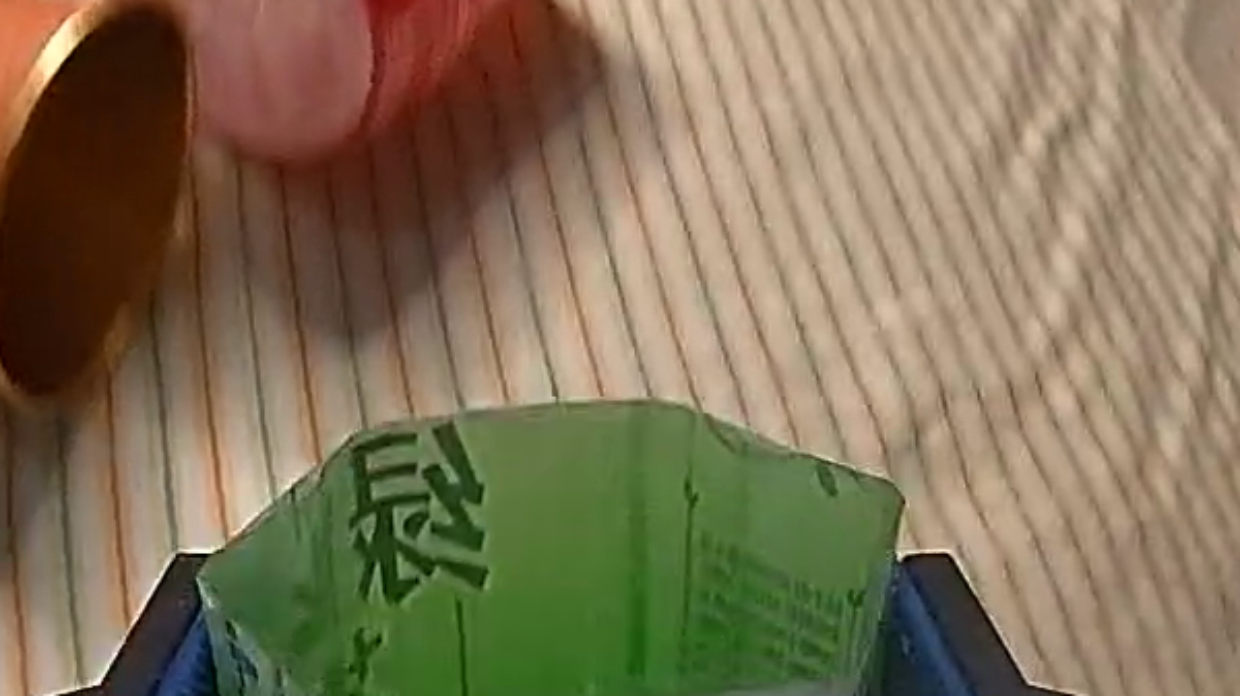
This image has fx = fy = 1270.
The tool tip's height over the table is 3.3 inches.
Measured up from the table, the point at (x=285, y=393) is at 0.0 inches.
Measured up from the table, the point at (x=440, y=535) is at 3.3 inches.
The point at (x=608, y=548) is 3.3 inches above the table.
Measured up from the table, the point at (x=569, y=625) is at 3.0 inches.
